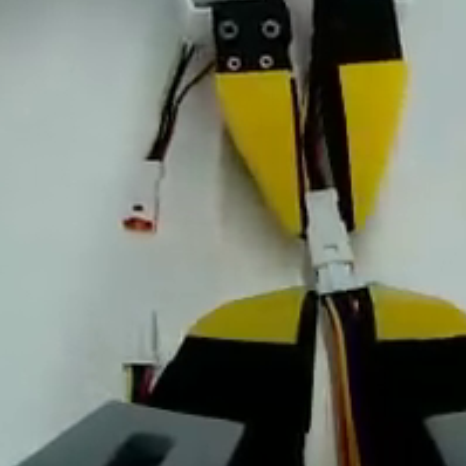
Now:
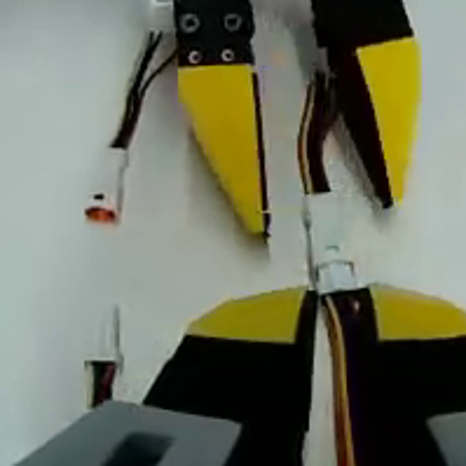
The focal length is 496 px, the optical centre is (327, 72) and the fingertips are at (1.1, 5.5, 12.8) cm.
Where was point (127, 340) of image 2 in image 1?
[163, 343]
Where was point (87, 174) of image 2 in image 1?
[122, 183]
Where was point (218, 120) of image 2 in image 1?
[258, 126]
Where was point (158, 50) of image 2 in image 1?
[191, 63]
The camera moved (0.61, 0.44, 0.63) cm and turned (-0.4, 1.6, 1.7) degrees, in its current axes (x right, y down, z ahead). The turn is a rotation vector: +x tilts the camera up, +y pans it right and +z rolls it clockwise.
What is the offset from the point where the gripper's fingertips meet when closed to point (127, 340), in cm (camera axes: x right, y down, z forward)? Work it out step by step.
Match in image 1: (163, 343)
Lens distortion: too large to triangulate
Depth by eye ≈ 10.8 cm
Right of the camera ≈ -5.2 cm
Down from the camera ≈ 7.0 cm
From the fingertips = (right, down, depth) − fingertips = (-5.2, 7.0, 10.8) − (1.1, 5.5, 12.8) = (-6.3, 1.5, -2.0) cm
Is that point where the fingertips would close? no
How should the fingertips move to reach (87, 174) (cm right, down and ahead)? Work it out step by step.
Match in image 1: (122, 183)
Lens distortion: too large to triangulate
Depth by eye ≈ 14.9 cm
Right of the camera ≈ -8.0 cm
Down from the camera ≈ 3.4 cm
From the fingertips = (right, down, depth) − fingertips = (-8.0, 3.4, 14.9) − (1.1, 5.5, 12.8) = (-9.1, -2.1, 2.1) cm
Is that point where the fingertips would close? no
